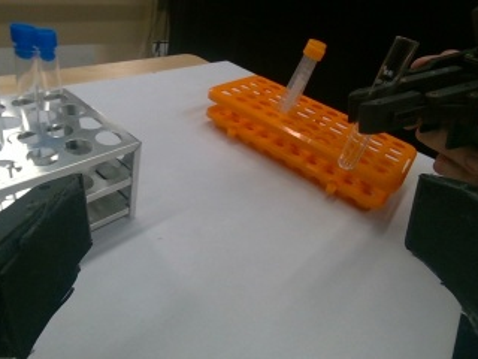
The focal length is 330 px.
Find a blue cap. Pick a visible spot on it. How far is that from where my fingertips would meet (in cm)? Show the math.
Where the fingertips would meet: at (242, 185), depth: about 11.2 cm
Blue cap: at (23, 32), depth: about 21.6 cm
Ahead = object depth - fingertip depth = 21.6 - 11.2 = 10.4 cm
Right of the fingertips: about -13.8 cm
Down from the fingertips: about -10.1 cm
Distance = sqrt(ahead^2 + right^2 + down^2) = sqrt(10.4^2 + (-13.8)^2 + (-10.1)^2) = 20.0 cm
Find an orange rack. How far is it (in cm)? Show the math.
Location: (300, 136)
Opposite edges: (210, 94), (401, 183)
Size in the image = sqrt((401 - 210)^2 + (183 - 94)^2) = 211 px
Real size: about 23.6 cm
Depth = focal length * real size / size in the image = 330 * 23.6 / 211 = 36.9 cm
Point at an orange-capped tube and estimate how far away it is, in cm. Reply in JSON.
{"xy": [315, 47], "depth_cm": 34.7}
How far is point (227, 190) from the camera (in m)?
0.333
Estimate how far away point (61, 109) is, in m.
0.247
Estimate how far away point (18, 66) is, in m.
0.228
